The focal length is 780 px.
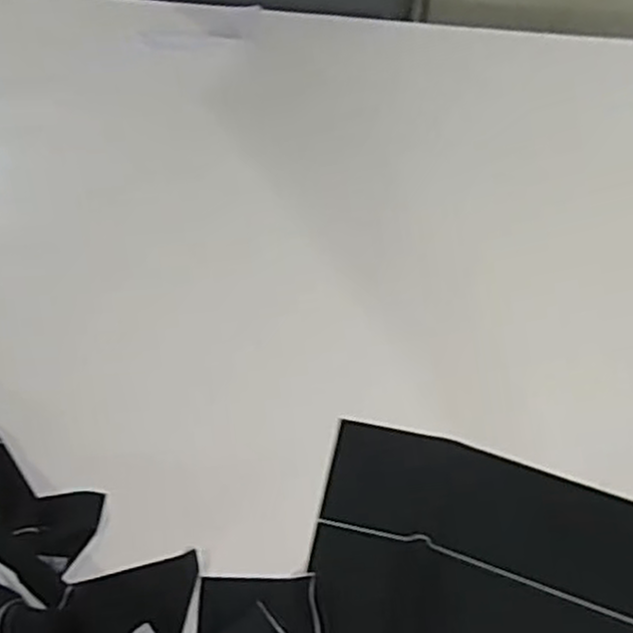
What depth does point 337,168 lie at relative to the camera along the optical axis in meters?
1.112

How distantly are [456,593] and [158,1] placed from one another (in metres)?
0.858

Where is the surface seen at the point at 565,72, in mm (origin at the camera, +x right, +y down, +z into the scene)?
(330, -323, 1126)

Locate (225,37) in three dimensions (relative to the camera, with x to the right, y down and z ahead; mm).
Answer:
(-123, -364, 1067)

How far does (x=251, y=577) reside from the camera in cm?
62.5

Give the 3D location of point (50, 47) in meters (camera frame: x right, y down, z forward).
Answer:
(-0.356, -0.354, 1.052)

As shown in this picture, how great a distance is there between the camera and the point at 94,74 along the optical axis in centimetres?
104.6

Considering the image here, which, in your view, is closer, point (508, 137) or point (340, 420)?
point (340, 420)

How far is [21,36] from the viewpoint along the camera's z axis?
105.1 centimetres

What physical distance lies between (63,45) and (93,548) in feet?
2.338

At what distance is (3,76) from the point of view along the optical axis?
1.030 meters

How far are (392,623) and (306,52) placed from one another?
0.754 metres

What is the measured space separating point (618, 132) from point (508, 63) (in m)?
0.182

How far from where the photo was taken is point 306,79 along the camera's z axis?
3.538 feet

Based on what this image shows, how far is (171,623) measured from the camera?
0.594 metres

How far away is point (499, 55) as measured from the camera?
110.9 cm

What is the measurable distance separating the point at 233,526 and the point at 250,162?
1.868 ft

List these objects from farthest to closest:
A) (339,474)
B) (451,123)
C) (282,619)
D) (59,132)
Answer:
(451,123)
(59,132)
(339,474)
(282,619)

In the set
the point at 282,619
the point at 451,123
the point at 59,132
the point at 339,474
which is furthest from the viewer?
the point at 451,123

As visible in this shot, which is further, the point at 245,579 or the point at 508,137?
the point at 508,137

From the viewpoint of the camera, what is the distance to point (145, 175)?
1.032 m

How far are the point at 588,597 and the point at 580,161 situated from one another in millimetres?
708

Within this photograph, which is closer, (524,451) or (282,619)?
(282,619)
